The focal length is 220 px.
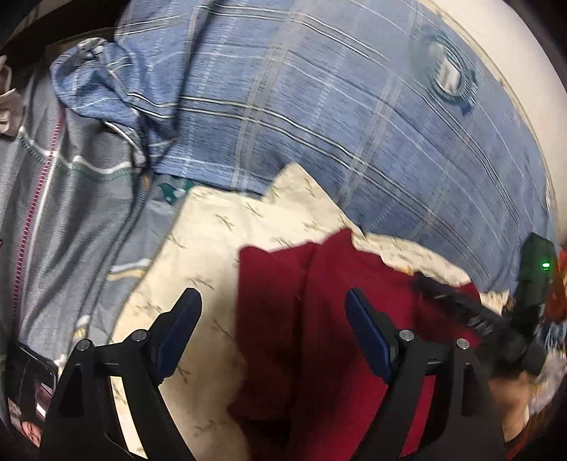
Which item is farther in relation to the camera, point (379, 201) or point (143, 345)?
point (379, 201)

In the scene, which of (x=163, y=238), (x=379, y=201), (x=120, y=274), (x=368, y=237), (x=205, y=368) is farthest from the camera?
(x=368, y=237)

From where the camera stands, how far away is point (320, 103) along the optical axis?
0.740ft

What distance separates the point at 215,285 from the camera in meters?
0.17

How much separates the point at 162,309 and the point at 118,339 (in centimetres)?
4.7

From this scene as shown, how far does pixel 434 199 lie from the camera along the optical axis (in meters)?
0.27

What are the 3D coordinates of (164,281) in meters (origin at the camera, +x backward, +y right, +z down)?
(-0.164, -0.091, 0.042)

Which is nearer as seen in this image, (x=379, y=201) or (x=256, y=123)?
(x=256, y=123)

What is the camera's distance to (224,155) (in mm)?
269

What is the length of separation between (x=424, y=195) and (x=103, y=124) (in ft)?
1.43

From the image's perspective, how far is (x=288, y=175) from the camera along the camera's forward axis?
0.25m

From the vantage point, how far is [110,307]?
130 millimetres

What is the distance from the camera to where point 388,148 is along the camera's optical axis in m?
0.24

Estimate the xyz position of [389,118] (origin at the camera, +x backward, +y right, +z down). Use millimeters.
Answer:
(-227, 151, -147)

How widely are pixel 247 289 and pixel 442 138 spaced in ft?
1.10

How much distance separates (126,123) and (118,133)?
0.01 meters

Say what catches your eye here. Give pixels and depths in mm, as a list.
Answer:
- red cloth (319, 319): 145 mm
- cream sheet (212, 241): 204 mm

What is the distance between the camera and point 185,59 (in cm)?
18.5
